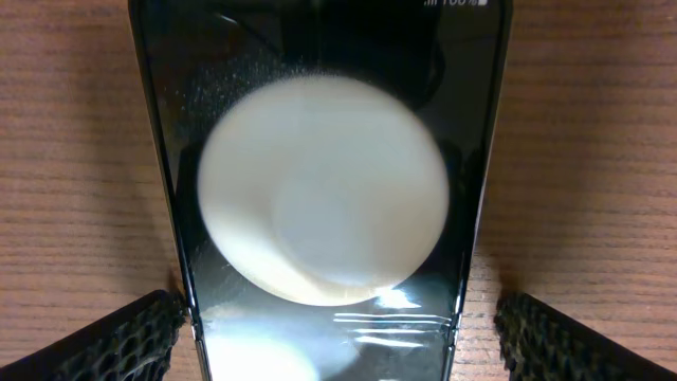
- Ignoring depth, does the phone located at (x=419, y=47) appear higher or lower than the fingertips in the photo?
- higher
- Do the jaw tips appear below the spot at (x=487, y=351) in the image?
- no
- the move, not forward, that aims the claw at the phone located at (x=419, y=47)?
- right 0.016 meters, then up 0.068 meters
